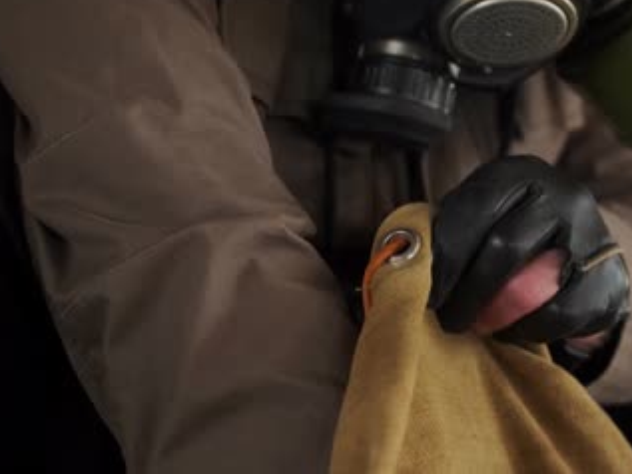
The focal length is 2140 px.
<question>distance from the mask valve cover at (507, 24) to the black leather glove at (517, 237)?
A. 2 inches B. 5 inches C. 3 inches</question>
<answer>B</answer>
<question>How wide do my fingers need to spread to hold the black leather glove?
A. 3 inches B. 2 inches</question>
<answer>A</answer>
